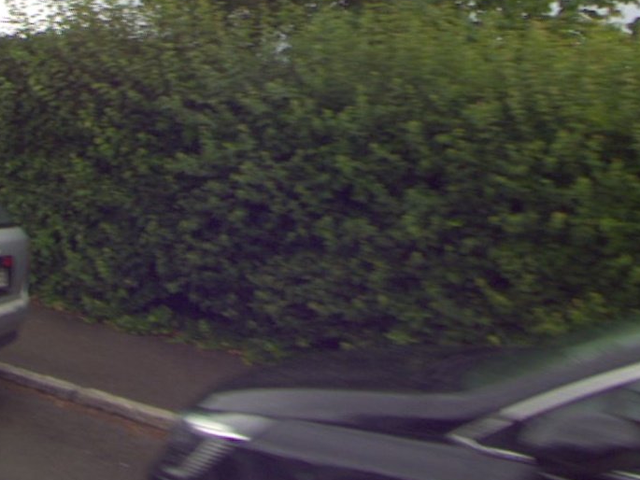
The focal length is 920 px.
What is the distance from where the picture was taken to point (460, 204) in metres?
6.52

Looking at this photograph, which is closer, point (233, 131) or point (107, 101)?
point (233, 131)

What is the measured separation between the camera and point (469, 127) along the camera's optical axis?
659cm

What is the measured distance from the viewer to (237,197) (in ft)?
23.2

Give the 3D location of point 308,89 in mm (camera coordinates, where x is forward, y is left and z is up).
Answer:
(6984, 98, 1099)

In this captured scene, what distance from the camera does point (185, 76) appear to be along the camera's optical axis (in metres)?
7.39

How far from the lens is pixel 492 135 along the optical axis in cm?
648

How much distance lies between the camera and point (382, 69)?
24.3 feet

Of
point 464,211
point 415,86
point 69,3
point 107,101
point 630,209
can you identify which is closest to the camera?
point 630,209

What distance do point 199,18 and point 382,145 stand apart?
2.39m

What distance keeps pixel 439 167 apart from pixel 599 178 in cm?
103

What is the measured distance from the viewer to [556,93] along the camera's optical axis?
6.23 meters

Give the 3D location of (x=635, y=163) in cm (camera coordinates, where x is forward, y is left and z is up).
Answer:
(622, -199, 48)

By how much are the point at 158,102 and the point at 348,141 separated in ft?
5.61

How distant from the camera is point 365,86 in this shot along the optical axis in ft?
22.4

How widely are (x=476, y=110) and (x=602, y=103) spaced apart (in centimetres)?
76

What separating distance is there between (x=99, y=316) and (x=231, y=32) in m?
2.55

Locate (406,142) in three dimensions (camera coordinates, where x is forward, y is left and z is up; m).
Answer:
(6.65, -0.59, 0.67)

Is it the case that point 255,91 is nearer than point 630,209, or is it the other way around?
point 630,209

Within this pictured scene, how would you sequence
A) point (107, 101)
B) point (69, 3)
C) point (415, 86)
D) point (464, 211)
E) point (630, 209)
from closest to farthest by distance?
point (630, 209), point (464, 211), point (415, 86), point (107, 101), point (69, 3)

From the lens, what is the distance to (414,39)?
6.71 m

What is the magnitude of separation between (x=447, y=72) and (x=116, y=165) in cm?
273

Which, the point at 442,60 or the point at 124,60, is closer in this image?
the point at 442,60
